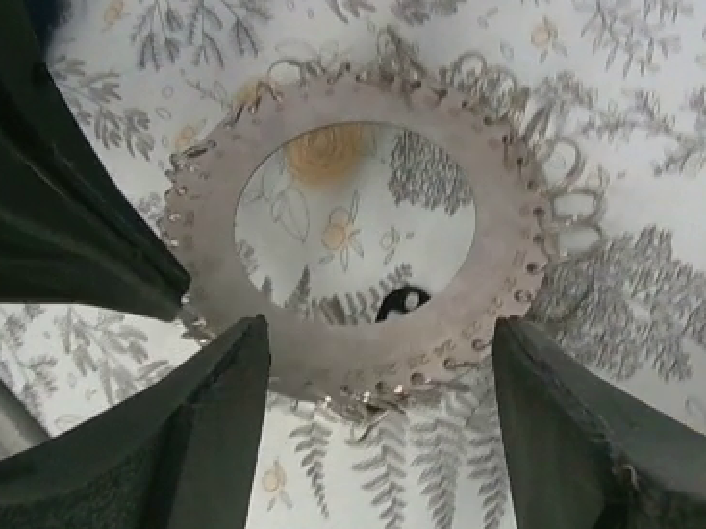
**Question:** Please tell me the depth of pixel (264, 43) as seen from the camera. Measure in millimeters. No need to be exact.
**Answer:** 349 millimeters

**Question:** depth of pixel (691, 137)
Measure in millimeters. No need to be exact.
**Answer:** 254 millimeters

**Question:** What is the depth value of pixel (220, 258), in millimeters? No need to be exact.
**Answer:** 269 millimeters

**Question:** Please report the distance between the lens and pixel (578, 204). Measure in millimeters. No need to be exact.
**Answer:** 268 millimeters

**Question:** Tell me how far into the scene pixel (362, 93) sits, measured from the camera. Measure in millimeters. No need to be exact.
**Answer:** 293 millimeters

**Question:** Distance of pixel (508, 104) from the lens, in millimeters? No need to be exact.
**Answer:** 288 millimeters

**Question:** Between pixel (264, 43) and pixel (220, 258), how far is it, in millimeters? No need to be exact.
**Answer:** 129 millimeters

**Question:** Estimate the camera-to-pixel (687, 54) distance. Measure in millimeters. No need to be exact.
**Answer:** 260 millimeters

